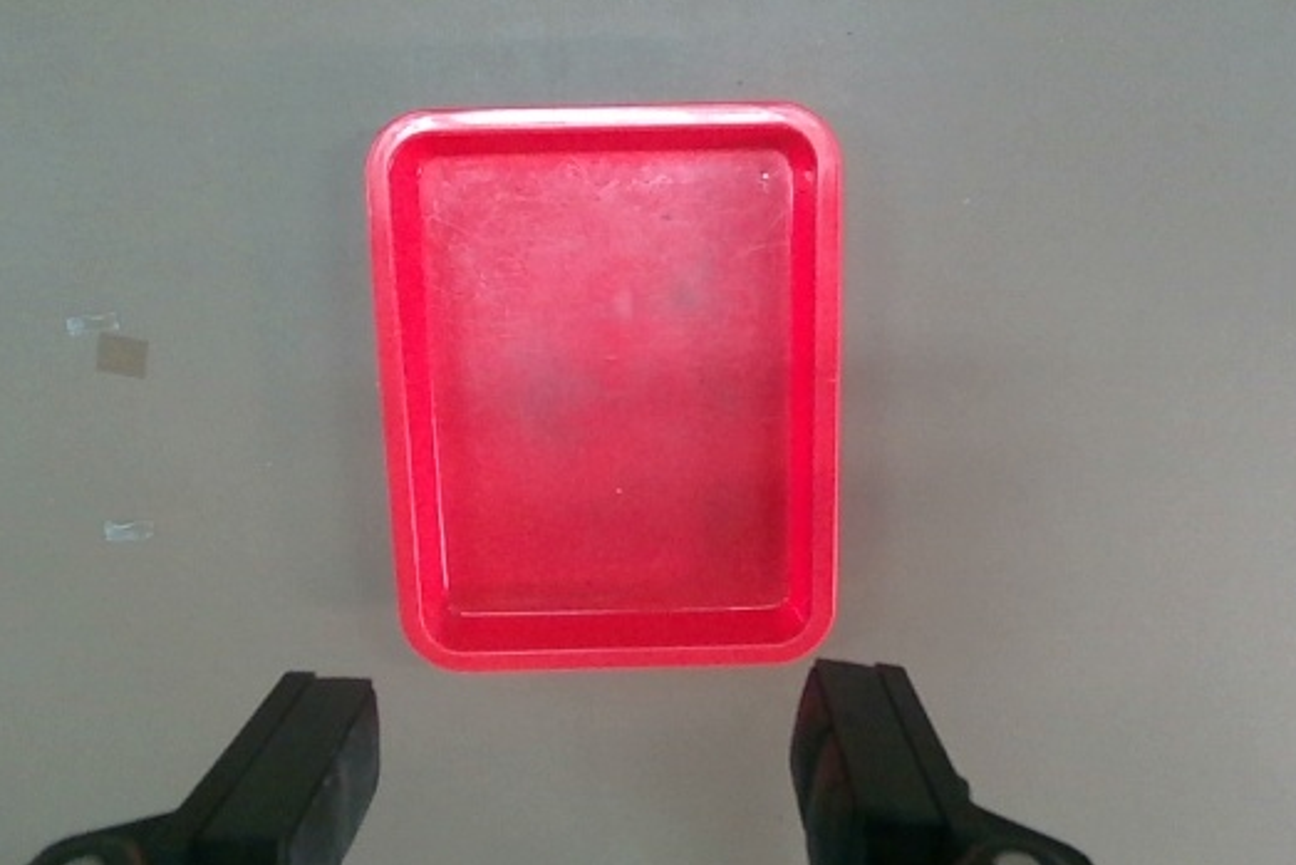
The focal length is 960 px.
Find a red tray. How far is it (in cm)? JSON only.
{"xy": [608, 281], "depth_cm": 56.7}
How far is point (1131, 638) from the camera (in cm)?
61.6
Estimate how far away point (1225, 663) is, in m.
0.62
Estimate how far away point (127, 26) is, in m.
0.54
